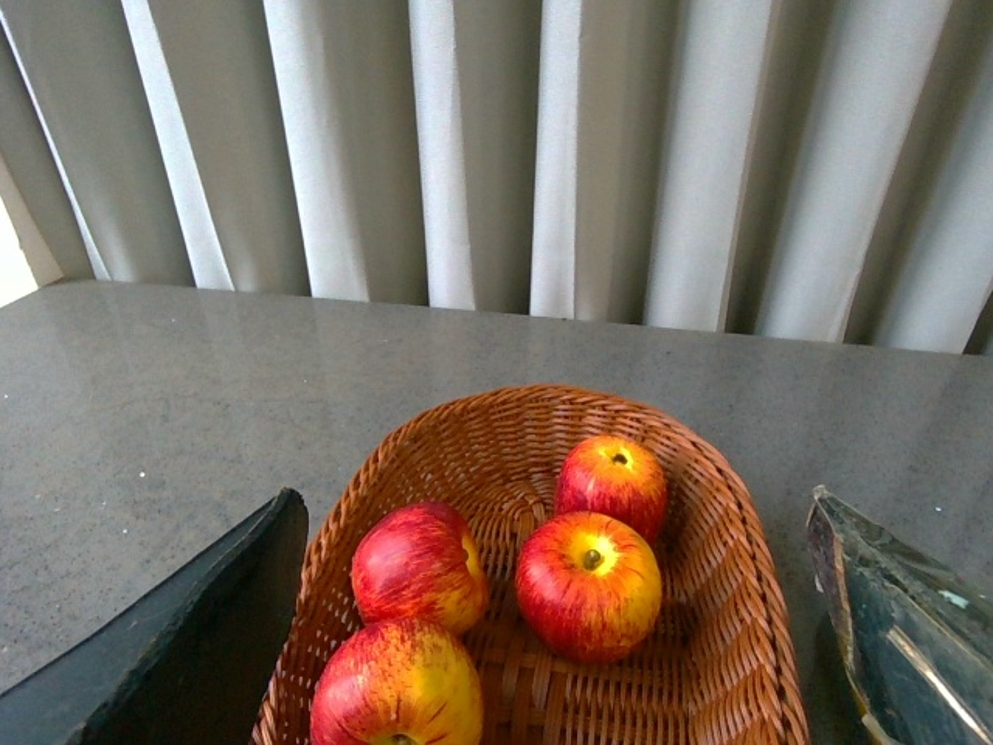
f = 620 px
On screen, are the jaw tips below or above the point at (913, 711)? Above
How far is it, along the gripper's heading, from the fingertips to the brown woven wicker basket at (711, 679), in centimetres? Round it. 11 centimetres
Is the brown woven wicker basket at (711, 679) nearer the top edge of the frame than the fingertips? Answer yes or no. No
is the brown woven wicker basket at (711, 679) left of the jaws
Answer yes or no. No
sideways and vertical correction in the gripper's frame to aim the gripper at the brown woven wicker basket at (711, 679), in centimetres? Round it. 10 centimetres to the right and 21 centimetres down
